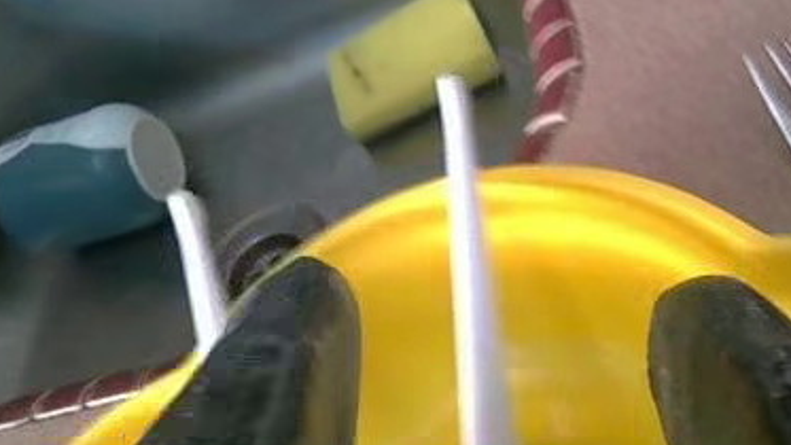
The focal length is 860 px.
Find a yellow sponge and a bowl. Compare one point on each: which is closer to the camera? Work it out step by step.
Yellow sponge: at (384, 70), depth: about 48.9 cm
Bowl: at (592, 244), depth: about 14.1 cm
Depths: 14.1 < 48.9
Closer: bowl
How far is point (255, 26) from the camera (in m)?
0.524
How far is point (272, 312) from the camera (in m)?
0.087
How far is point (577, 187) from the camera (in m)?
0.139
